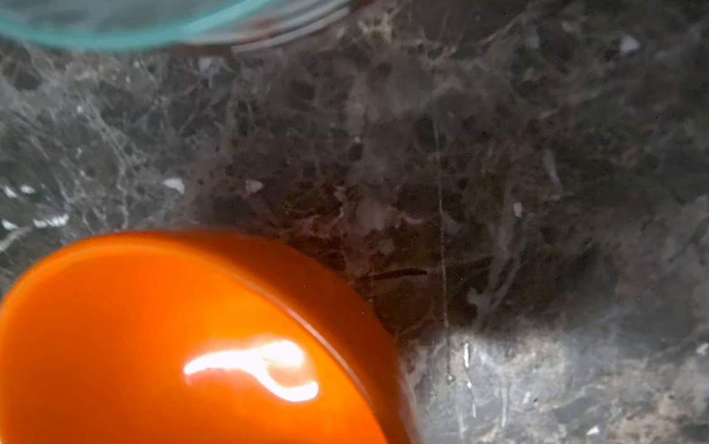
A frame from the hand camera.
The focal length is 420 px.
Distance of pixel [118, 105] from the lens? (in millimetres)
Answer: about 148 millimetres
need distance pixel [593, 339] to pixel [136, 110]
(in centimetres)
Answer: about 15.9 centimetres
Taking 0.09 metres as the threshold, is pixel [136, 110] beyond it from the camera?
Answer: yep
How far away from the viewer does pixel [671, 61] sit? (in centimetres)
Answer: about 9.9 centimetres
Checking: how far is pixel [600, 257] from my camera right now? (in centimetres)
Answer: about 11.2 centimetres
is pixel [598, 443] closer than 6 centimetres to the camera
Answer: nope
